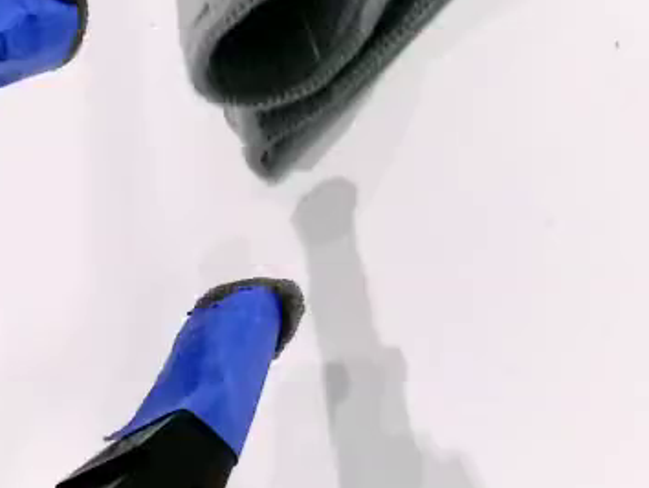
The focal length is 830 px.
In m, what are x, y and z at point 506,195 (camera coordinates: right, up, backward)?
(0.030, 0.008, -0.134)

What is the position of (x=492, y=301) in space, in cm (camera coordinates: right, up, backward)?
(2.7, -0.9, -13.5)

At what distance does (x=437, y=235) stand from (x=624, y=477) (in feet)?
0.16

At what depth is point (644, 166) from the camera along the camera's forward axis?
0.12m

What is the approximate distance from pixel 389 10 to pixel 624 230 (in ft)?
0.21

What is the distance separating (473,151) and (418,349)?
0.117 feet

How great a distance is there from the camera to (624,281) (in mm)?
121

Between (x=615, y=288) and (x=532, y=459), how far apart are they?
3.0 centimetres

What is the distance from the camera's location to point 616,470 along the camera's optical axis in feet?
0.40

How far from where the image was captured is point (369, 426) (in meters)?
0.15

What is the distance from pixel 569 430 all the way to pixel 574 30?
0.06 m

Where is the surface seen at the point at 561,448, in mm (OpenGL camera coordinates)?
(36, -31, -126)

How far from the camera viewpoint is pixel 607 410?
122 millimetres

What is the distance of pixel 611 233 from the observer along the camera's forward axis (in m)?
0.12

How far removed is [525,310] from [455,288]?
1.4 cm

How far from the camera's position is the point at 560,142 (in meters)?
0.13

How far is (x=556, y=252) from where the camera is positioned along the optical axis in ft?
0.42

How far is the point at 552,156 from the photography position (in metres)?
0.13
